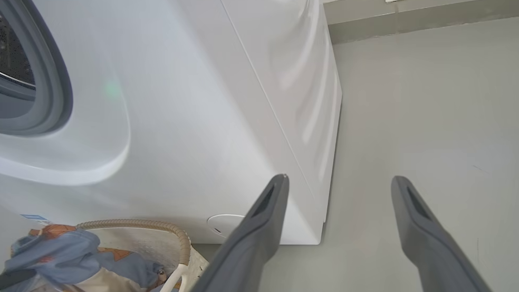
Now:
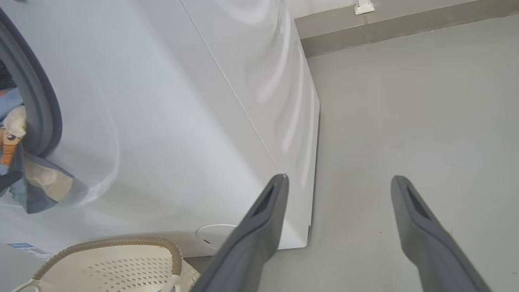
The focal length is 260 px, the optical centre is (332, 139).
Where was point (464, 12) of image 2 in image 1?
[504, 6]
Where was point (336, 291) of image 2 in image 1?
out of view
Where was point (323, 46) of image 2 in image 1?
[348, 34]
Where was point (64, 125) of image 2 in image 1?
[74, 101]
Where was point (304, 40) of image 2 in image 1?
[331, 26]
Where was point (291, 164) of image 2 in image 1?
[310, 156]
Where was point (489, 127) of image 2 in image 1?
out of view
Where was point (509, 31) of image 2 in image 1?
out of view
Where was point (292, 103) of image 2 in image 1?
[315, 92]
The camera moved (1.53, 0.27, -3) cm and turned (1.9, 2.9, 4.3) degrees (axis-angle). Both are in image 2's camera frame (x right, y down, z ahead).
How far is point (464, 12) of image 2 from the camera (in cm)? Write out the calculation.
In image 1: (504, 6)
Lens distortion: small
Without the rotation = (504, 6) rotated by (-1.9, -2.9, -4.3) degrees = (474, 9)
Parallax in x = 474 - 464 = 10 px
Pixels from centre = 474 - 332 = 142 px
Depth = (focal length · move right - pixels from centre · move ahead) / parallax = (260 · 1.53 - 142 · (-3)) / 10 = (397.8 - (-426)) / 10 = 823.8 / 10 = 82.4 cm
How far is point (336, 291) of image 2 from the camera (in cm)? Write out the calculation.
In image 1: out of view, so can't triangulate
Depth by eye ≈ 36.8 cm
